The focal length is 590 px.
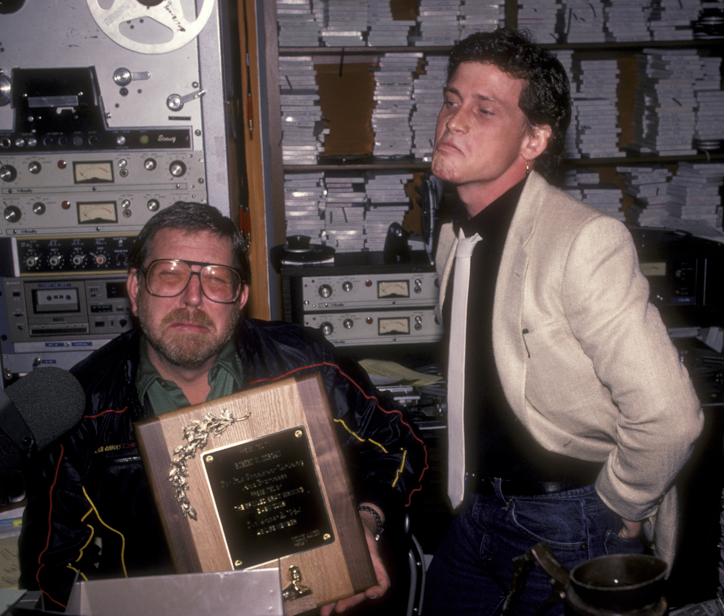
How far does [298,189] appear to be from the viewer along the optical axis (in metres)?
3.02

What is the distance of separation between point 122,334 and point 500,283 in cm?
98

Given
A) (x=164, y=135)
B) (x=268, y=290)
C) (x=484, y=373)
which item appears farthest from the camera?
(x=268, y=290)

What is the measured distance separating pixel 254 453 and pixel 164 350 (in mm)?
470

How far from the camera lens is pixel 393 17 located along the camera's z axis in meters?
3.08

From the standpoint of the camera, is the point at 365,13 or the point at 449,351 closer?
the point at 449,351

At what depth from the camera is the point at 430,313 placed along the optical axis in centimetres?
237

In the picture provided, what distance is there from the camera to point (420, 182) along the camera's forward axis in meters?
3.25

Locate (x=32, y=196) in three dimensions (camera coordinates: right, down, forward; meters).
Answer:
(-0.98, -0.33, 1.77)

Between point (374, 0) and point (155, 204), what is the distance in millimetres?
1736

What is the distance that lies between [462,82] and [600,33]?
1986 millimetres

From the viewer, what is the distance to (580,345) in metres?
1.15

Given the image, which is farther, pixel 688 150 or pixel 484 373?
pixel 688 150

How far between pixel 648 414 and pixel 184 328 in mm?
971

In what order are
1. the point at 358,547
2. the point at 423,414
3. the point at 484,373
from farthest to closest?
the point at 423,414 → the point at 484,373 → the point at 358,547

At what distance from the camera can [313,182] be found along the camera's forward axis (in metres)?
3.02

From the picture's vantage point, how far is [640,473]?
43.7 inches

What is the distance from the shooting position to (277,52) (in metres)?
2.78

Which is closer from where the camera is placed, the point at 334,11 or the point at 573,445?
the point at 573,445

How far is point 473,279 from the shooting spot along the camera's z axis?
1.37 m

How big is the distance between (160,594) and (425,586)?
1054 millimetres

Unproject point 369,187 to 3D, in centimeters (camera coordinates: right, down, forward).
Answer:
(4, -63, 309)

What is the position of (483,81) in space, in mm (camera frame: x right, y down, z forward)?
(272, -506, 1328)
